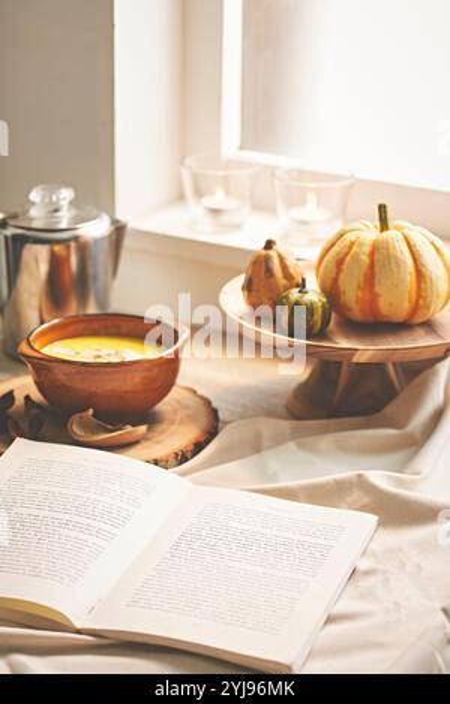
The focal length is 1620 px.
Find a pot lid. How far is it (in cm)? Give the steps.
Position in the image: (54, 211)
Endpoints: (8, 217), (107, 216)
Apparent span = √((107 - 8)² + (217 - 216)²) = 99 px
True span ≈ 10.5 cm
Depth = focal length · true span / apparent span = 1620 · 10.5 / 99 = 171.8 cm
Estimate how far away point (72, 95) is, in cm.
184.9
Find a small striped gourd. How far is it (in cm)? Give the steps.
Position in the image: (270, 276)
Endpoints: (249, 304), (287, 253)
Apparent span = √((287 - 249)² + (304 - 253)²) = 64 px
True span ≈ 6.2 cm
Depth = focal length · true span / apparent span = 1620 · 6.2 / 64 = 156.9 cm
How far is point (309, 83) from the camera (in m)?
1.864
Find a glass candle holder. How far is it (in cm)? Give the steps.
Position in the image: (311, 204)
Endpoints: (276, 193), (344, 214)
Apparent span = √((344 - 276)² + (214 - 193)²) = 71 px
True span ≈ 7.8 cm
Depth = focal length · true span / apparent span = 1620 · 7.8 / 71 = 178.0 cm
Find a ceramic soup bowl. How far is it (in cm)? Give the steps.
Position in the image: (104, 375)
Endpoints: (26, 363), (179, 366)
Apparent span = √((179 - 26)² + (366 - 363)²) = 153 px
True span ≈ 14.8 cm
Depth = focal length · true span / apparent span = 1620 · 14.8 / 153 = 156.7 cm
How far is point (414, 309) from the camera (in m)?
1.558
